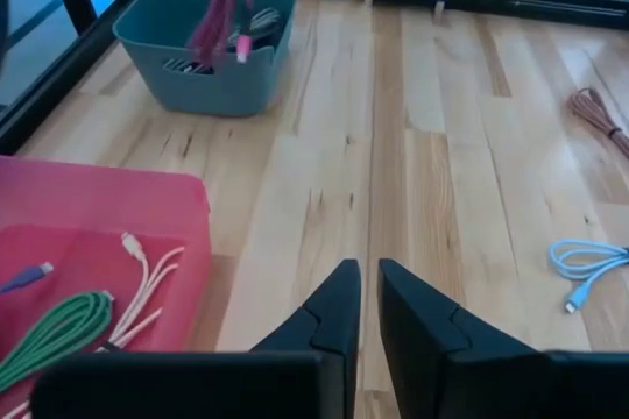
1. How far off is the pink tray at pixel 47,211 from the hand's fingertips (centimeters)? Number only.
28.6
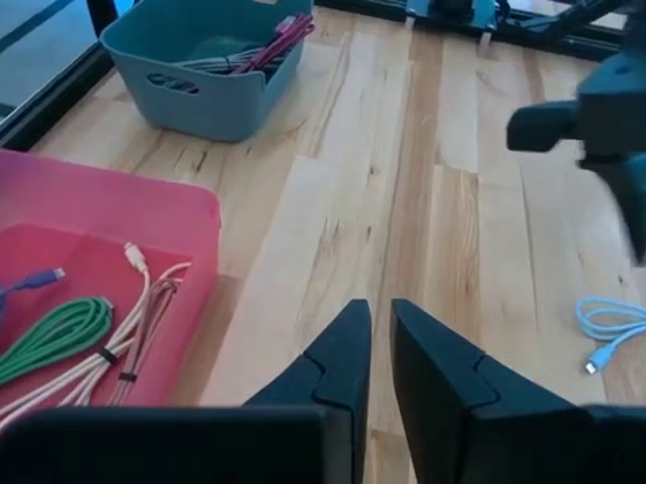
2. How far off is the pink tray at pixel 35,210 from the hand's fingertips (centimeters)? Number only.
31.8
